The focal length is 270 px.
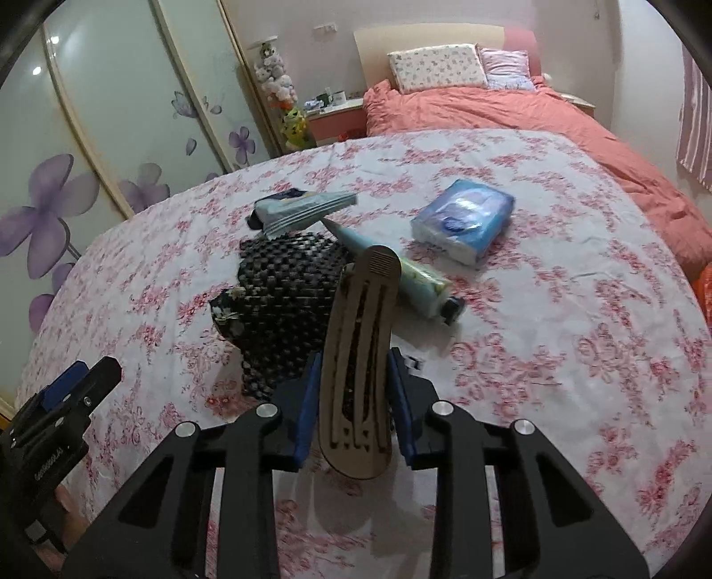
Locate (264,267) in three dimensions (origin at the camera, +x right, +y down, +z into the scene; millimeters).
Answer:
(-49, -12, 139)

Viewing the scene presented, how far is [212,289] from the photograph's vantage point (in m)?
0.210

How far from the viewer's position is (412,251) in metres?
0.186

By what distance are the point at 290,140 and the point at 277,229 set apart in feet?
6.970

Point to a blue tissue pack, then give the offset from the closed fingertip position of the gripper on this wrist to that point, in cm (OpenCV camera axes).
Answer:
(463,218), offset (6.9, -8.3, 3.9)

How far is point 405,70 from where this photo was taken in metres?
1.385

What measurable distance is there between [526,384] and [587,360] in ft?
0.141

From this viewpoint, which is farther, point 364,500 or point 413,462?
point 364,500

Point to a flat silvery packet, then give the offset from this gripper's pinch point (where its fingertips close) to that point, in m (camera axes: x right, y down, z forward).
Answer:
(307, 209), offset (-0.030, -0.083, 0.023)

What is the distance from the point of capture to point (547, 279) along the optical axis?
0.146 m

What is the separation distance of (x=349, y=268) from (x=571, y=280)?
145 mm

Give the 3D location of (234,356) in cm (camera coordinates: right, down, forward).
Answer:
(-7.9, 4.3, 16.2)

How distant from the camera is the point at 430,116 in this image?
107.8 cm

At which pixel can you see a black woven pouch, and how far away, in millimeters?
(285, 303), 129 millimeters

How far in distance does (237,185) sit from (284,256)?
0.276 meters

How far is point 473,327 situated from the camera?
140mm

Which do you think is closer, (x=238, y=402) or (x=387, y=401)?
(x=387, y=401)

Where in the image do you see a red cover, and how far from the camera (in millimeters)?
(511,111), 1051 millimeters

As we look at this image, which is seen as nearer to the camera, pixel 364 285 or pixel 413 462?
pixel 413 462

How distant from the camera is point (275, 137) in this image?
76.49 inches

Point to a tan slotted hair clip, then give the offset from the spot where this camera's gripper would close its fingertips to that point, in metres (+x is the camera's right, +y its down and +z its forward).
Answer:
(363,303), offset (0.002, -0.031, -0.009)

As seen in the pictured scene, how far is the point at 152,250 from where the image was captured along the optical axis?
302mm

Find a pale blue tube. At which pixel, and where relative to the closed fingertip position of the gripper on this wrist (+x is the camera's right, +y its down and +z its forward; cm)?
[413,278], offset (2.9, -4.3, 1.4)
